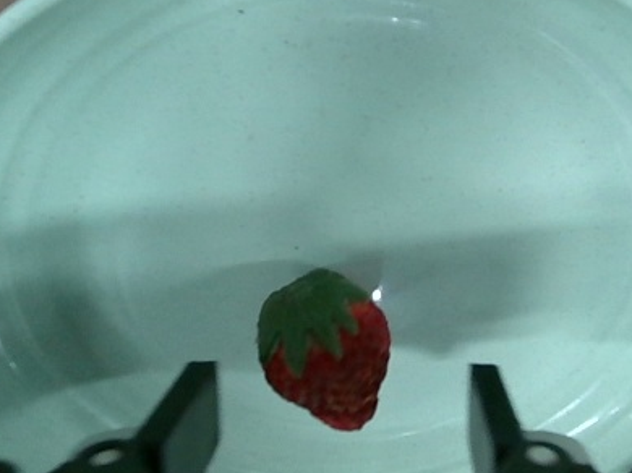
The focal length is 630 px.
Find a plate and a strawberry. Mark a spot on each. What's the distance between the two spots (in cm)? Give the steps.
Plate: pixel (422, 102), depth ≈ 14.3 cm
Strawberry: pixel (324, 340), depth ≈ 14.8 cm
Gap in the image plane ≈ 6.0 cm
Depth gap = 14.8 − 14.3 = 0.5 cm
Total distance = √(gap in the image plane² + depth gap²) = √(6.0² + 0.5²) = 6.0 cm
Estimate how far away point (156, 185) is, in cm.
14.7
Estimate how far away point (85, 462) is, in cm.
10.9
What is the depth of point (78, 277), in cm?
15.5
